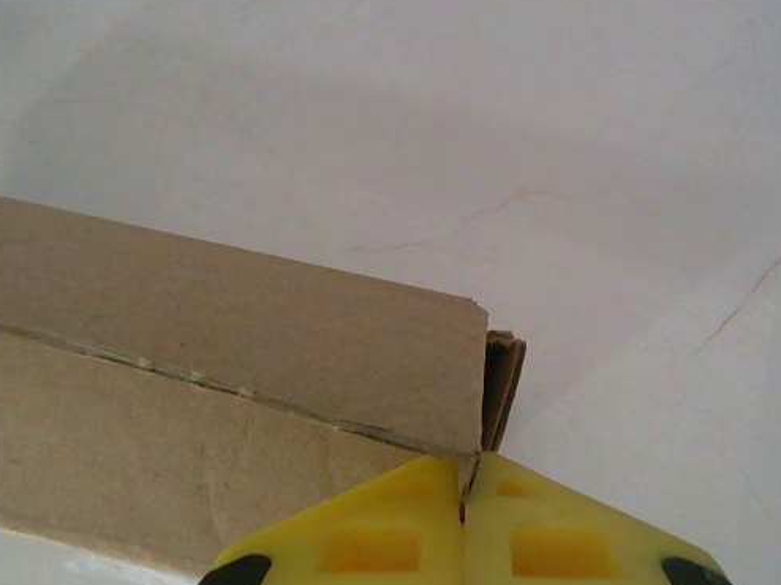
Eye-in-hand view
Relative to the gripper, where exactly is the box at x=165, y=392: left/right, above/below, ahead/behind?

The move is 1.9 inches to the left, 0.4 inches up and 0.4 inches forward.

